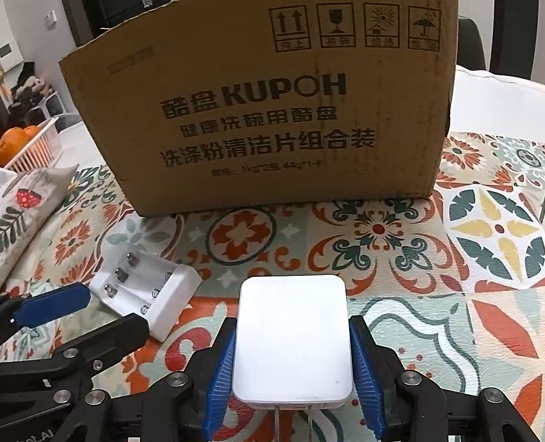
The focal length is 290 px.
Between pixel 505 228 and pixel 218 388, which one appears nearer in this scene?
pixel 218 388

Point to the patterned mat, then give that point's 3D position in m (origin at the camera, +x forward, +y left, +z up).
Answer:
(522, 256), at (0.133, -0.160, -0.018)

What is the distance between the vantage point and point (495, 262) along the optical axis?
0.136 meters

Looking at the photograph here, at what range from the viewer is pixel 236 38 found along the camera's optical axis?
0.118 meters

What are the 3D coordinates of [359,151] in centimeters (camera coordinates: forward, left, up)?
(16.1, -5.0, 4.1)

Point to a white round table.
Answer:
(522, 101)

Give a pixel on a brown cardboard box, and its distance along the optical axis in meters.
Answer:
[269, 106], 0.145 meters

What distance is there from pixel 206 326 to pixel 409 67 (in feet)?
0.566

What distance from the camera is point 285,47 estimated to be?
0.120 m

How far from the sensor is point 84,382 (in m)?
0.079

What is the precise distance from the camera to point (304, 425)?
102 millimetres

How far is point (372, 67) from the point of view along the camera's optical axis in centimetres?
12.1

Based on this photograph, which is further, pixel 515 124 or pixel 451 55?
pixel 515 124

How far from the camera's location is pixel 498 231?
0.151 m

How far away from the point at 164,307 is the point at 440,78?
0.190 metres

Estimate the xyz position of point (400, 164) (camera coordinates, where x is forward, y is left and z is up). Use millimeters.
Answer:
(164, -78, 37)

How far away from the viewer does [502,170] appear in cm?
19.3

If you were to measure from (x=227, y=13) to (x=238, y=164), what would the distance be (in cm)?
9.3

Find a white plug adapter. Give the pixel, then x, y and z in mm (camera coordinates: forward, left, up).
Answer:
[293,340], at (99, -7, -43)

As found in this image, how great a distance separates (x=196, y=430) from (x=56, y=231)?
0.995 ft

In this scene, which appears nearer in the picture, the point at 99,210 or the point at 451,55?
the point at 451,55
